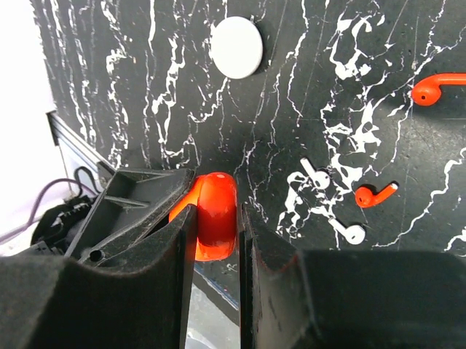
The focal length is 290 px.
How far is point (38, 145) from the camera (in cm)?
68.5
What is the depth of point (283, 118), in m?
0.258
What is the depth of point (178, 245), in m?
0.091
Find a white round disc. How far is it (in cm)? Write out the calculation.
Location: (237, 50)
Edges: (237, 17), (237, 78)
Span in pixels = 78 − 17 = 61 px
Real span ≈ 4.9 cm
Distance = focal length × real span / span in pixels = 290 × 4.9 / 61 = 23.3 cm
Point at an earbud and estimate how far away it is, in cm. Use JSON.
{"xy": [426, 94], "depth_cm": 17.1}
